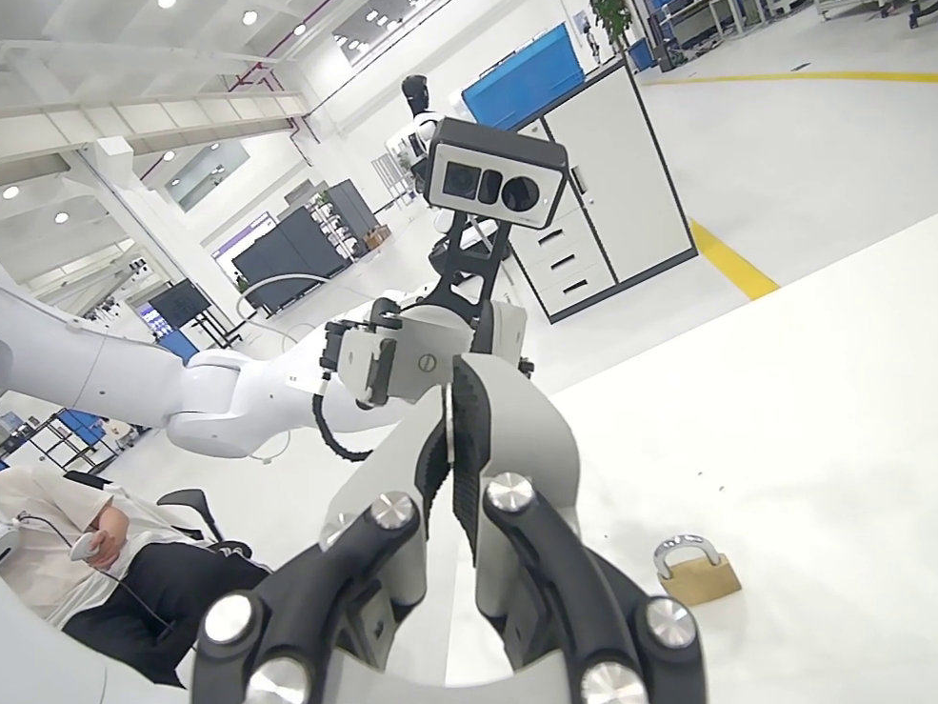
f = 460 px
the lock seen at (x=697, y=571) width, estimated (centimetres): 4.5
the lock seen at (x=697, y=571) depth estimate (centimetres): 28.7
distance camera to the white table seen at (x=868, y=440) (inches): 12.0
